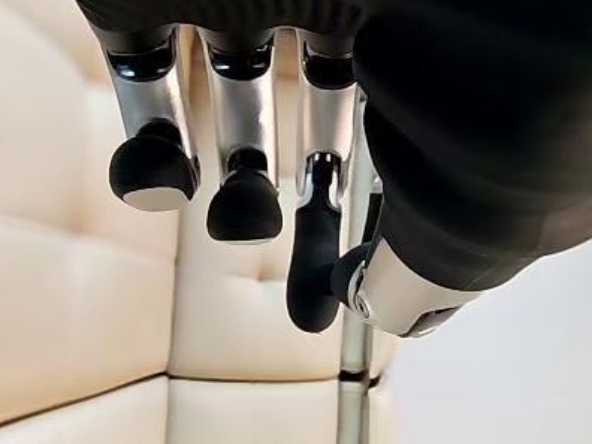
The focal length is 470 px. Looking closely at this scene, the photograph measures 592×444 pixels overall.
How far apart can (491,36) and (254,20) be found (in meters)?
0.05

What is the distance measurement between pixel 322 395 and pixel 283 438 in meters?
0.11

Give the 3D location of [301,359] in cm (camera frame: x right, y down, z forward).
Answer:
(1.1, 26.3, 86.9)

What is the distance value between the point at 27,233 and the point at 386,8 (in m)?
0.51

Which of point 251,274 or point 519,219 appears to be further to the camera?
point 251,274

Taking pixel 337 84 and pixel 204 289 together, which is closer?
pixel 337 84

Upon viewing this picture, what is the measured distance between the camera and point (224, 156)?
0.530 feet

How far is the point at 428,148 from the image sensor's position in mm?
59

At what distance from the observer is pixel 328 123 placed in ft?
0.50

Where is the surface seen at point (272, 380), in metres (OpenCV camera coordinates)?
(-0.042, 0.298, 0.848)

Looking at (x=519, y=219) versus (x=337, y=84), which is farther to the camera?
(x=337, y=84)

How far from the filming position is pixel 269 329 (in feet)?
2.79

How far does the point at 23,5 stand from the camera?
18.46 inches

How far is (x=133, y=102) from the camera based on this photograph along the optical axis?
13.5 centimetres

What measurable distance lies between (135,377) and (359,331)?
43.8cm

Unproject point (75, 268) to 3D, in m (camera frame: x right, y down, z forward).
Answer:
(-0.266, 0.057, 0.557)

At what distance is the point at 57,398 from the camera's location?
538 mm

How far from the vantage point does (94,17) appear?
10.1cm

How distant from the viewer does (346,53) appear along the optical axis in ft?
0.43

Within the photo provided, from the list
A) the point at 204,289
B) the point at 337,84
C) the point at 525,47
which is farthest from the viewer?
the point at 204,289

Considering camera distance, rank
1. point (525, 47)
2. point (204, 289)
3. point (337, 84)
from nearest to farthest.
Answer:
point (525, 47)
point (337, 84)
point (204, 289)

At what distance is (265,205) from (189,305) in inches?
28.11

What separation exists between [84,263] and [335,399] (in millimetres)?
567
